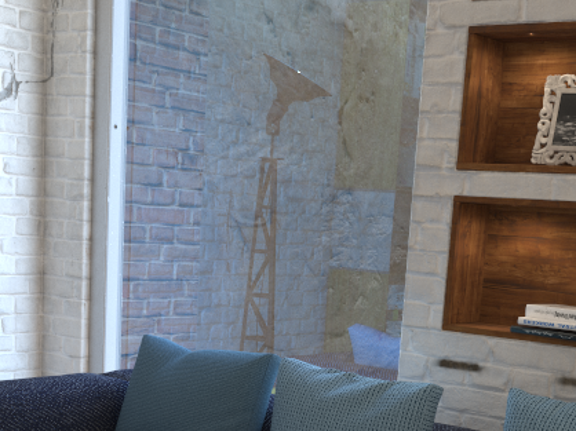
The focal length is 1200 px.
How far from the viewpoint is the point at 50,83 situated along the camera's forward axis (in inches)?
188

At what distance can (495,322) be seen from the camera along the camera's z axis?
11.5ft

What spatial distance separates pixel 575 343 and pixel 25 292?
2.36 meters

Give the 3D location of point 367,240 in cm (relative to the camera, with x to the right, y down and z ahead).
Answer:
(25, 8, 393)

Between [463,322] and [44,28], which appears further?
[44,28]

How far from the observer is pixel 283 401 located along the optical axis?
10.8 feet

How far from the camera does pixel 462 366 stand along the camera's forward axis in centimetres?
337

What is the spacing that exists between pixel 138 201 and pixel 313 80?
0.89m

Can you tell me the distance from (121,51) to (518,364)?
2098 millimetres

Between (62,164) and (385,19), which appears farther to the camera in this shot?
(62,164)

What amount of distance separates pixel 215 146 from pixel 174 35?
0.43 meters

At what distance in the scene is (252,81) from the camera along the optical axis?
4.26 m

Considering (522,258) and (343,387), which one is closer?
(343,387)

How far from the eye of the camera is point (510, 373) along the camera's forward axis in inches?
129

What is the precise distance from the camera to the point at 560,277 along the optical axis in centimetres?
339

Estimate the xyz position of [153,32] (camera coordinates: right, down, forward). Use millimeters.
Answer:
(-477, -630, 4561)

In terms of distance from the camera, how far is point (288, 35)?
13.7ft

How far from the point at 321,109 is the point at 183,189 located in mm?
662

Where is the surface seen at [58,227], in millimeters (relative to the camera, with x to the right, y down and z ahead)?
(-877, 53, 4728)

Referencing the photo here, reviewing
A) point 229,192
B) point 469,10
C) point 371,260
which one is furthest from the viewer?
point 229,192

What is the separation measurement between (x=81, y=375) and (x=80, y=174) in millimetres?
1104

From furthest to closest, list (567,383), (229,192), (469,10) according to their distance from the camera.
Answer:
(229,192), (469,10), (567,383)

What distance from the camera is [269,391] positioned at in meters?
3.43
